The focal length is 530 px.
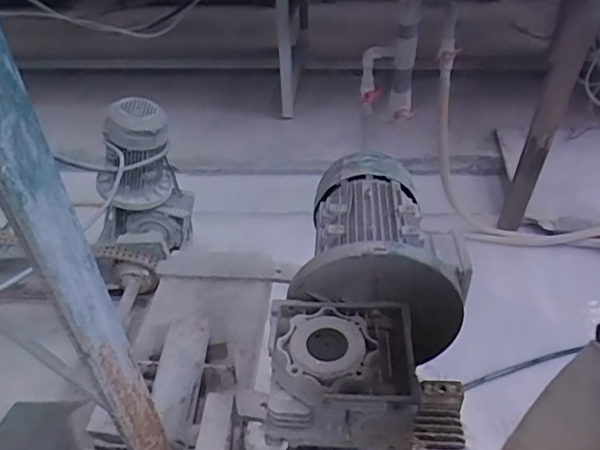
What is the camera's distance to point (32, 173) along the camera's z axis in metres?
0.309

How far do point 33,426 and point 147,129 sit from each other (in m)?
0.648

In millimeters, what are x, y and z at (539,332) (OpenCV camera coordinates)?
(827, 369, 1825)

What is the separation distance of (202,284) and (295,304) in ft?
1.763

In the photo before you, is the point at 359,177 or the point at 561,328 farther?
the point at 561,328

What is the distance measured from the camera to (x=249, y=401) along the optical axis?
2.790ft

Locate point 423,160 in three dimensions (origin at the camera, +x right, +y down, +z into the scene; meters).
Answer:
(0.484, -0.251, 2.067)

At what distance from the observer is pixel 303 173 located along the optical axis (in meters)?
2.009

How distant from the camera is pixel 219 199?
6.747ft

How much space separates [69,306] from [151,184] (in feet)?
3.274

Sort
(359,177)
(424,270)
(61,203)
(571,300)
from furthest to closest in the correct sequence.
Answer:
(571,300) > (359,177) > (424,270) > (61,203)

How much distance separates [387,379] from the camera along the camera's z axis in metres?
0.495

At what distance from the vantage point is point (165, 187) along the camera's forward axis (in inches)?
53.65

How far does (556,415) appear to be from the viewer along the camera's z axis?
395 mm

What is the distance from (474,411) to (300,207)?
0.902 metres

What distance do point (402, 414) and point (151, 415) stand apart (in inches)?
9.44

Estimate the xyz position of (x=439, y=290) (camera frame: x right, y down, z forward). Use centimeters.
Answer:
(14.3, 6.8, 54.5)

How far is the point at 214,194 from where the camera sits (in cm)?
207.3

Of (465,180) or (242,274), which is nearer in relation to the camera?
(242,274)

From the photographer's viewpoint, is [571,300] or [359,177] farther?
[571,300]

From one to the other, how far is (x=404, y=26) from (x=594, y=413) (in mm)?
1046

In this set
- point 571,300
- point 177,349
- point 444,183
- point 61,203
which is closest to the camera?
point 61,203

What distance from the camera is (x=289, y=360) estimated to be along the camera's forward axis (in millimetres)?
498
